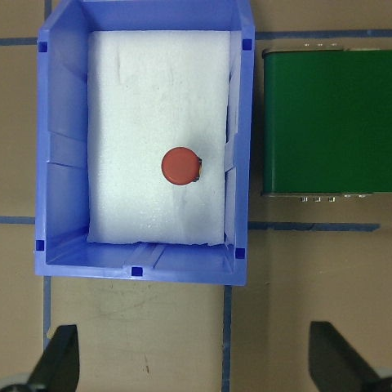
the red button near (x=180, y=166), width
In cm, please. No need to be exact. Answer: approx. 4 cm
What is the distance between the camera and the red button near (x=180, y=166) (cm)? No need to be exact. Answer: approx. 38 cm
